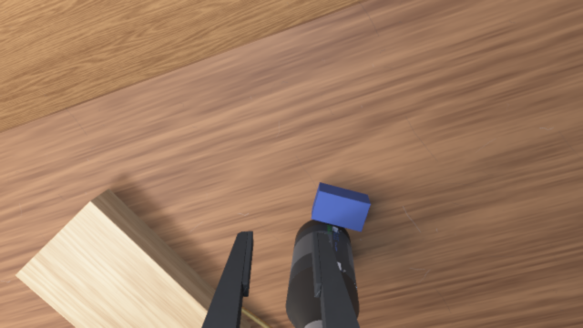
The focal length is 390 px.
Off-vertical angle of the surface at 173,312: 90°
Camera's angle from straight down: 18°
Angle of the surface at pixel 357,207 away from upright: 89°
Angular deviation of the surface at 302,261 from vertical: 0°
